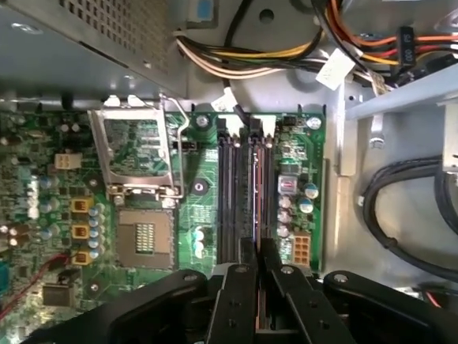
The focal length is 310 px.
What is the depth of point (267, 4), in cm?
20.5
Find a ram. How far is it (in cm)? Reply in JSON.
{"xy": [257, 206], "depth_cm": 19.5}
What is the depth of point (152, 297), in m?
0.095
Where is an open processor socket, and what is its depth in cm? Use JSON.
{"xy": [144, 237], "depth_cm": 21.3}
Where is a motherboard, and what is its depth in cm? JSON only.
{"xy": [140, 168], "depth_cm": 21.0}
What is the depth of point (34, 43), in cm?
9.1
